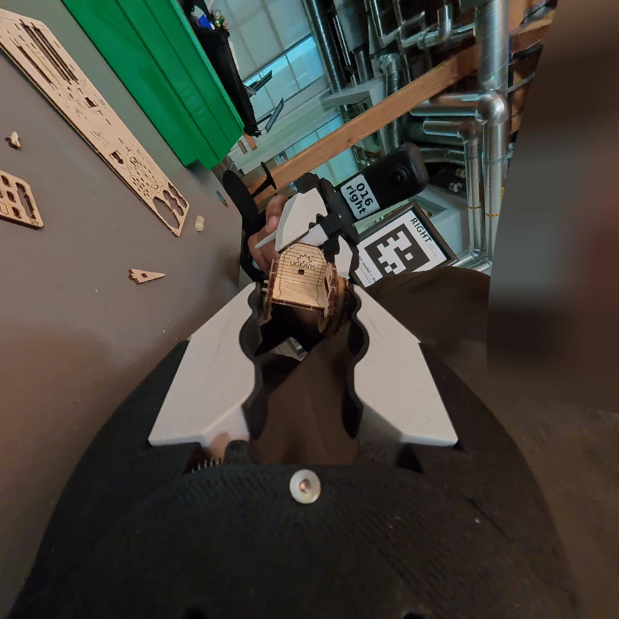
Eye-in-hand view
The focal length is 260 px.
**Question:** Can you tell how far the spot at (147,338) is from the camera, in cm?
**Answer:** 16.0

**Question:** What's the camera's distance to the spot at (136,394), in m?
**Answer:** 0.072

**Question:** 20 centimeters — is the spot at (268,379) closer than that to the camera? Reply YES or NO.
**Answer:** NO.

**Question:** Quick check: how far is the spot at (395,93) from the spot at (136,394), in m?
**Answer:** 3.197

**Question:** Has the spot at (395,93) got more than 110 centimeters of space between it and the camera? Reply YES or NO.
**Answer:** YES.

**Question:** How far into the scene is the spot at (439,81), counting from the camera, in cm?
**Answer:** 238.5

